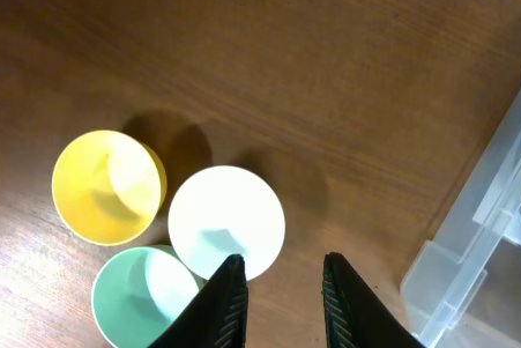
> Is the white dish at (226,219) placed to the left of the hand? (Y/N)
Y
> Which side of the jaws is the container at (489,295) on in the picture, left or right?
right
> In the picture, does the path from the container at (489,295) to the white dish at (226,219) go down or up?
up
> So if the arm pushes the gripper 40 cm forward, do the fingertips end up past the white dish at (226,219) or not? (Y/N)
Y
